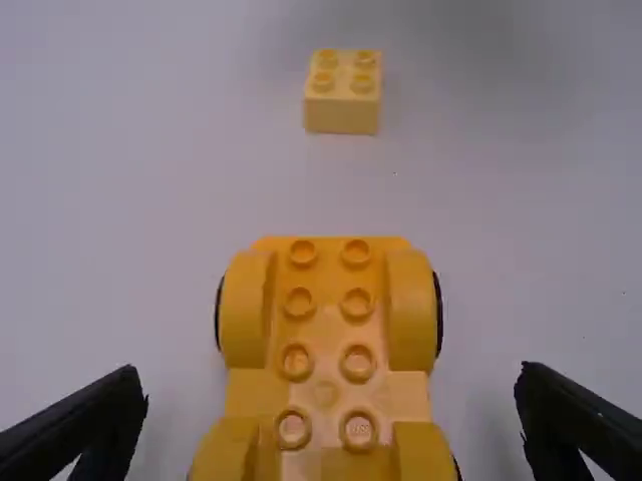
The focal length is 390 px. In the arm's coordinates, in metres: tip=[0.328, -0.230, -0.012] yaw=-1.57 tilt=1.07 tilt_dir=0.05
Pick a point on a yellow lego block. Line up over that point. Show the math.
Yellow lego block: at (342, 104)
Spot straight below the gripper: (332, 387)
Gap right in the picture ≈ 0.005 m
Gap up in the picture ≈ 0.116 m
Picture right, in the arm's axes = (cos(yaw), sin(yaw)) = (cos(-1.57), sin(-1.57)) = (0.001, -1.000)
Picture up, in the arm's axes = (-sin(yaw), cos(yaw)) = (1.000, 0.001)
Move = gap right × picture right + gap up × picture up = 0.005 × (0.001, -1.000) + 0.116 × (1.000, 0.001) = (0.116, -0.005) m
New position = tip + move = (0.328, -0.230) + (0.116, -0.005) = (0.444, -0.235) m
Length of the move = √(0.116² + (-0.005)²) = 0.116 m
Lined up already (within 0.02 m)? 0.116 ≥ 0.02, so no
